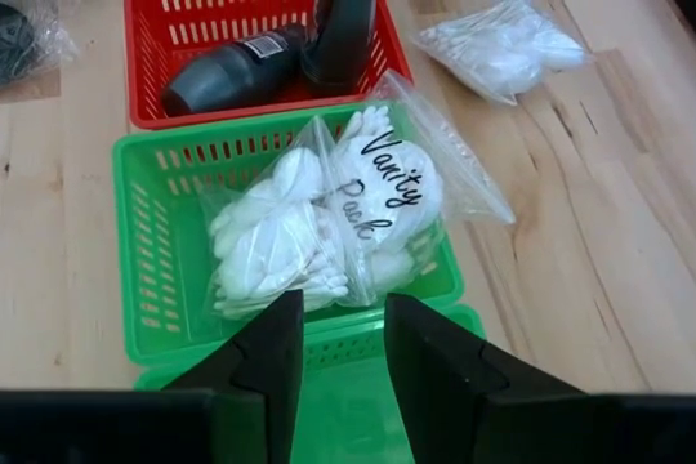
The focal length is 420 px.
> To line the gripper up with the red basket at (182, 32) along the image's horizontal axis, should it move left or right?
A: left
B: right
A
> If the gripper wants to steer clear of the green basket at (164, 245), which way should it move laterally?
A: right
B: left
A
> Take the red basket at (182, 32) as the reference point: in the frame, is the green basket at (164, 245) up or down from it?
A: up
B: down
B
